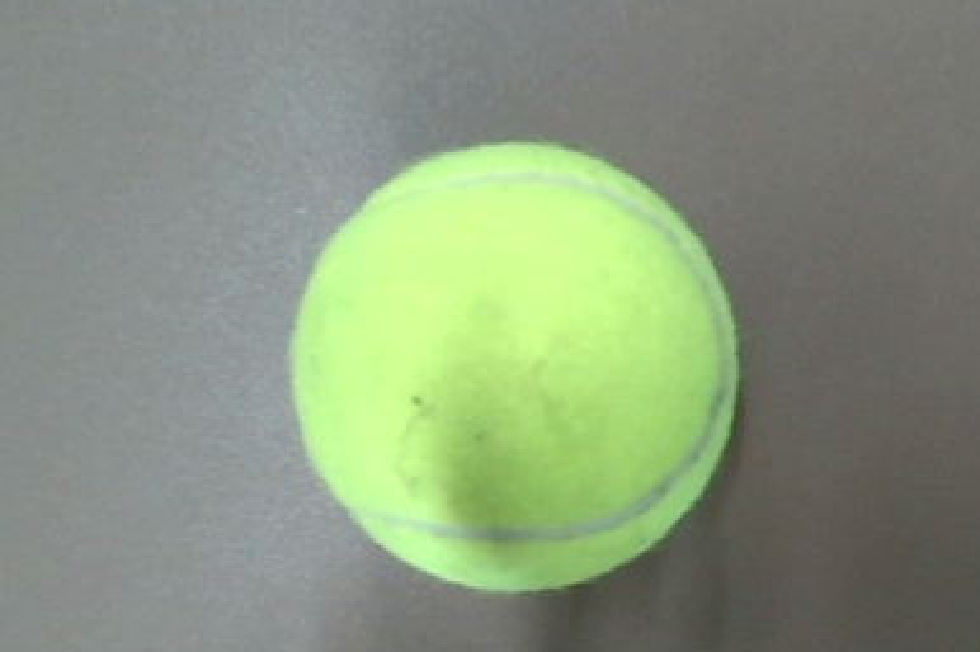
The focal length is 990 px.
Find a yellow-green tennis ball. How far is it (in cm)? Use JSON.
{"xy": [516, 353], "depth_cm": 11.8}
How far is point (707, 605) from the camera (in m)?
0.177
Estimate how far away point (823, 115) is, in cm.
17.2
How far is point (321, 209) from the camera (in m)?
0.168
